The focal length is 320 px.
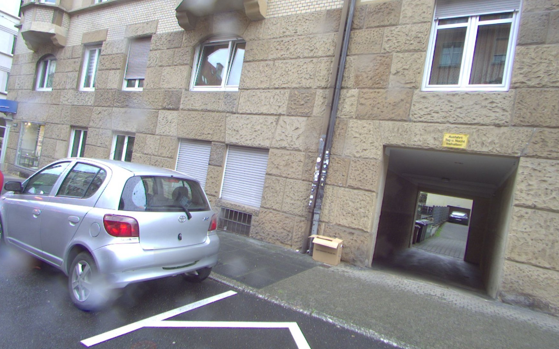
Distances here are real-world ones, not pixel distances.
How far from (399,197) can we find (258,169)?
587 centimetres

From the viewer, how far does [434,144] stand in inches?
224

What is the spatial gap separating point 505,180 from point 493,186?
2.51m

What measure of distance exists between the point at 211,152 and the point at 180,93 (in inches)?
88.9

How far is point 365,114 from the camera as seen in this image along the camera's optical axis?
6.41 meters

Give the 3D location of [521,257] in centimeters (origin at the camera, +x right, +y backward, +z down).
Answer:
(382, -486, 125)

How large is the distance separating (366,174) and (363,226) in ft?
3.27

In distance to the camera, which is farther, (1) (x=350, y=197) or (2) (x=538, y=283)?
(1) (x=350, y=197)

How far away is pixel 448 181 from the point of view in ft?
32.9

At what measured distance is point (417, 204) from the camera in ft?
47.3

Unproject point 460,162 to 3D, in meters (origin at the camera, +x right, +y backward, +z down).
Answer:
(3.90, -6.73, -0.25)

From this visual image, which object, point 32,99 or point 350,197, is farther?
point 32,99

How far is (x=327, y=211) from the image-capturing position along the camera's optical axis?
6624 mm

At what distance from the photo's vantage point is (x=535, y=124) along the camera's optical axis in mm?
4938

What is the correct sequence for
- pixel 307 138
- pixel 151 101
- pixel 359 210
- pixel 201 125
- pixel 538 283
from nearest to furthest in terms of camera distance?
pixel 538 283 → pixel 359 210 → pixel 307 138 → pixel 201 125 → pixel 151 101

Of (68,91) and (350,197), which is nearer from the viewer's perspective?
(350,197)

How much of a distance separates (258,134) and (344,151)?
7.46 feet

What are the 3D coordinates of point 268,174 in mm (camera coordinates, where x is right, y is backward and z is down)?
(-254, -7506, -8)

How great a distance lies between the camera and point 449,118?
18.3ft

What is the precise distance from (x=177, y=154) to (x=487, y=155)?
7.74m

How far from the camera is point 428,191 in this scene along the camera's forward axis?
1409 cm

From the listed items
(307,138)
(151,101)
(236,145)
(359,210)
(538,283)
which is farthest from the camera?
(151,101)

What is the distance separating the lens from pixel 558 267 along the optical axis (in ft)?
15.1
